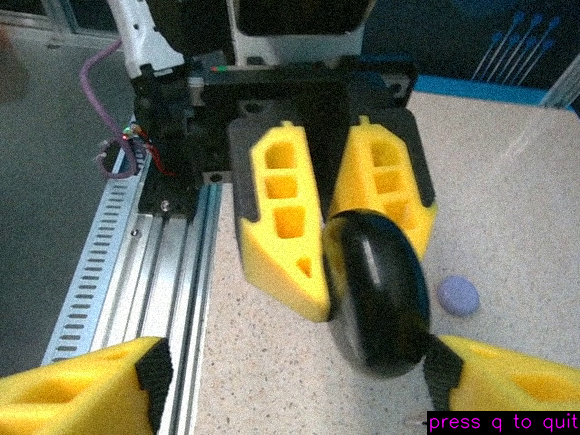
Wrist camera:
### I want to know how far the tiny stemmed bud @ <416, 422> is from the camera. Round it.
The distance from the camera to the tiny stemmed bud @ <416, 422> is 35 cm.

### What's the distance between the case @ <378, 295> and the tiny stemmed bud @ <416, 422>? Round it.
Measured in 3D, the distance from the case @ <378, 295> to the tiny stemmed bud @ <416, 422> is 34 cm.

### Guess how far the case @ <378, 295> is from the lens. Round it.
The estimated depth of the case @ <378, 295> from the camera is 9 cm.

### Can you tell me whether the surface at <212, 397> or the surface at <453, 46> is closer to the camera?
Comparing the surface at <212, 397> and the surface at <453, 46>, the smaller distance from the camera belongs to the surface at <212, 397>.

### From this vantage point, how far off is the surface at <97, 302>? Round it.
The distance from the camera to the surface at <97, 302> is 38 cm.

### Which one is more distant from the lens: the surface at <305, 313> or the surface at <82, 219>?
Comparing the surface at <305, 313> with the surface at <82, 219>, the object at greater depth is the surface at <82, 219>.

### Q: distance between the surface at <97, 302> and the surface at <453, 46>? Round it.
The surface at <97, 302> and the surface at <453, 46> are 77 cm apart.

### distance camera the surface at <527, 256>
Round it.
Relative to the camera, the surface at <527, 256> sits at a depth of 50 cm.

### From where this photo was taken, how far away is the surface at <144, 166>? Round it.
The image puts the surface at <144, 166> at a depth of 49 cm.

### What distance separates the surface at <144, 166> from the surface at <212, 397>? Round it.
The distance separating the surface at <144, 166> and the surface at <212, 397> is roughly 31 cm.

